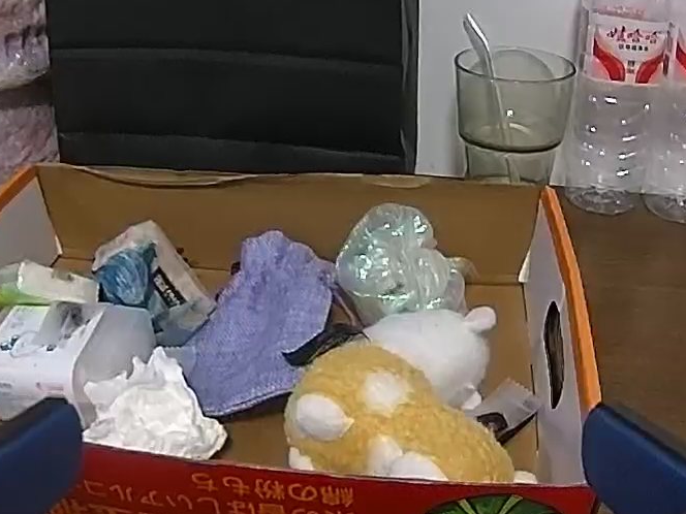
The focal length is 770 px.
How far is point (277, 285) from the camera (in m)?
0.418
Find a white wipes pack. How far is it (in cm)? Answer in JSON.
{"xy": [44, 353], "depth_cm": 35.0}
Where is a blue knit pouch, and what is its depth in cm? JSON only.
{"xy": [267, 322], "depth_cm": 40.2}
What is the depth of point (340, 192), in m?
0.452
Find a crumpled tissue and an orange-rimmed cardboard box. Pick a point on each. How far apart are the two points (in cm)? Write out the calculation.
Crumpled tissue: pixel (158, 410), depth ≈ 33.0 cm
Orange-rimmed cardboard box: pixel (571, 296), depth ≈ 34.3 cm
Difference in the image plane ≈ 19.4 cm
Depth difference = 34.3 - 33.0 = 1.3 cm
Total distance = √(difference in the image plane² + depth difference²) = √(19.4² + 1.3²) = 19.4 cm
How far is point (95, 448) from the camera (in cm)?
26.3
